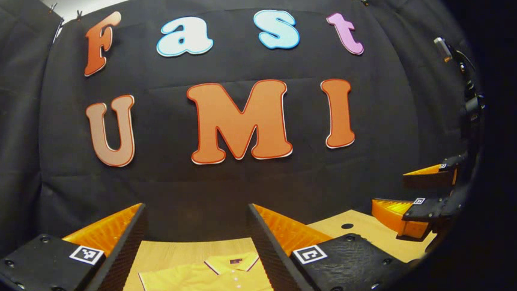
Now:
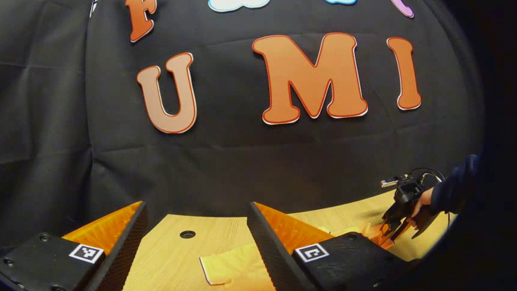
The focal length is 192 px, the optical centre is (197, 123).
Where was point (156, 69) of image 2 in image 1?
[103, 106]
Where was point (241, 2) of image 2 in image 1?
[185, 47]
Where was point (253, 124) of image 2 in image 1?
[183, 163]
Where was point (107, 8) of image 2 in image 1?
[70, 35]
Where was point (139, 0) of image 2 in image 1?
[98, 35]
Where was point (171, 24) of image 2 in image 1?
[121, 64]
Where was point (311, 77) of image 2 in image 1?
[237, 123]
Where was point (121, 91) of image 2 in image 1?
[71, 123]
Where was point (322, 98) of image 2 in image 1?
[247, 142]
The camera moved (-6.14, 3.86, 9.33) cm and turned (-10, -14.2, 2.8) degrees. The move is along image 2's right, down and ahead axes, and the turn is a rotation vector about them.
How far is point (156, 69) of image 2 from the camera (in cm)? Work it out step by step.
In image 1: (103, 106)
Lens distortion: too large to triangulate
Depth ≈ 75.6 cm
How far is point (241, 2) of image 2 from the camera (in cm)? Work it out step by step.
In image 1: (185, 47)
Lens distortion: too large to triangulate
Depth ≈ 62.1 cm
